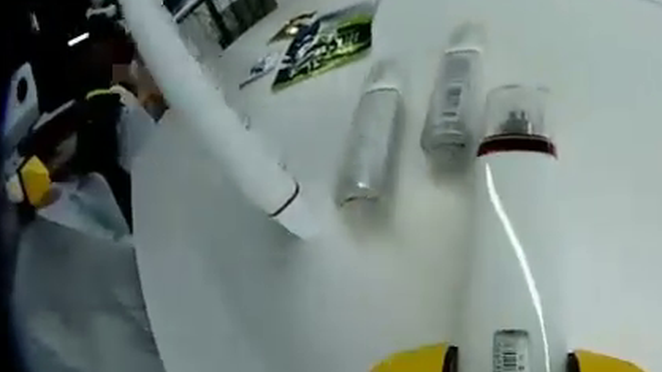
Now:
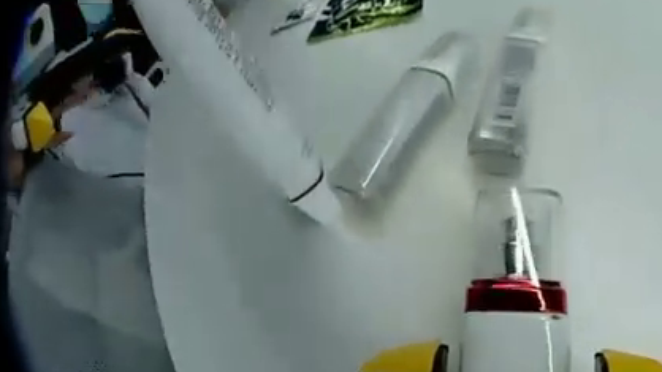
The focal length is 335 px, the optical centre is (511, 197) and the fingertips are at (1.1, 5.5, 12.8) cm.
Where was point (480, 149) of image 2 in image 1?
[433, 145]
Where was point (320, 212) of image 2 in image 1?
[300, 227]
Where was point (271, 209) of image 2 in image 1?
[254, 229]
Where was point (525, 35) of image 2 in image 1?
[462, 47]
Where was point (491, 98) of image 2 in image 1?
[437, 103]
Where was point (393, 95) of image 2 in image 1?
[358, 118]
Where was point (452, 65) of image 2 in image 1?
[401, 83]
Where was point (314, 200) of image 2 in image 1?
[293, 214]
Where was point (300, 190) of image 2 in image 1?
[278, 205]
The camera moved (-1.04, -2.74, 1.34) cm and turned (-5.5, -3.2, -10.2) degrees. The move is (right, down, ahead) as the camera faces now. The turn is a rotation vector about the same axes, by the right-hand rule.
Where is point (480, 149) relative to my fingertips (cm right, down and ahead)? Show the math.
Same point in image 1: (433, 145)
Lens distortion: small
Corrected for the turn = (433, 145) rotated by (5.5, 3.2, 10.2) degrees = (464, 101)
Disparity in y = 101 - 149 = -48 px
Pixels from centre = 101 - 197 = -96 px
Depth = (focal length · move down - pixels from centre · move ahead) / disparity = (335 · (-2.74) - (-96) · 1.34) / (-48) = (-917.9 - (-128.64)) / (-48) = -789.26 / (-48) = 16.4 cm
Right of the camera = (x - centre x) · depth / focal length = (480 - 511) · 16.4 / 335 = -1.5 cm
Down from the camera = (y - centre y) · depth / focal length = (149 - 197) · 16.4 / 335 = -2.3 cm
From the fingertips = (right, down, depth) - fingertips = (-1.5, -2.3, 16.4) - (1.1, 5.5, 12.8) = (-2.6, -7.8, 3.6) cm
Between the fingers? no
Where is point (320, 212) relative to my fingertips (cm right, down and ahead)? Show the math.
Same point in image 1: (300, 227)
Lens distortion: large, but it has little effect on this depth
Corrected for the turn = (300, 227) rotated by (5.5, 3.2, 10.2) degrees = (326, 159)
Disparity in y = 159 - 212 = -53 px
Pixels from centre = 159 - 197 = -38 px
Depth = (focal length · move down - pixels from centre · move ahead) / disparity = (335 · (-2.74) - (-38) · 1.34) / (-53) = (-917.9 - (-50.92)) / (-53) = -866.98 / (-53) = 16.4 cm
Right of the camera ≈ -10.6 cm
Down from the camera ≈ 0.8 cm
From the fingertips = (right, down, depth) - fingertips = (-10.6, 0.8, 16.4) - (1.1, 5.5, 12.8) = (-11.7, -4.7, 3.6) cm
Between the fingers? no
